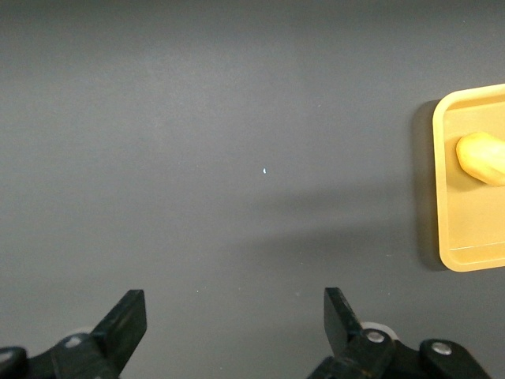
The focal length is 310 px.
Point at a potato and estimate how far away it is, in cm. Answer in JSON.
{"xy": [481, 156], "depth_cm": 40.1}
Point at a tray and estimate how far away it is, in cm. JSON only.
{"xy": [445, 181], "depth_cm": 43.1}
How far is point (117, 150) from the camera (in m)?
0.447
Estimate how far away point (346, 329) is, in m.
0.115
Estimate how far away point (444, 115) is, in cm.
43.5
